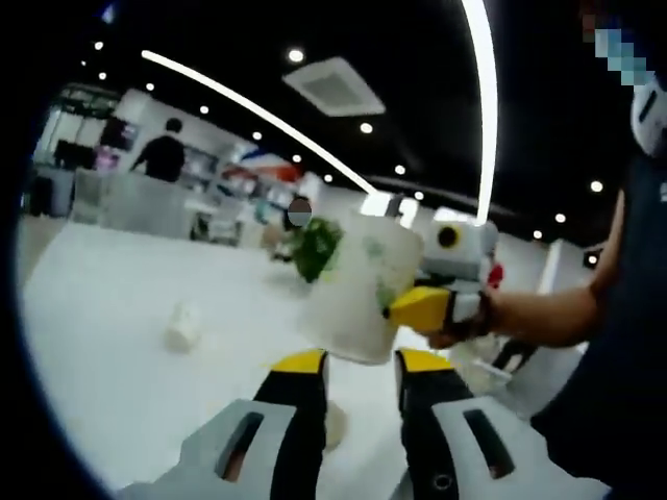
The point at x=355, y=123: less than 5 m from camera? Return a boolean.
true
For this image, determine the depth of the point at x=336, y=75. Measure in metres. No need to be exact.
~1.7 m
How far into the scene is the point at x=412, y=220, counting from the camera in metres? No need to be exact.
~5.9 m
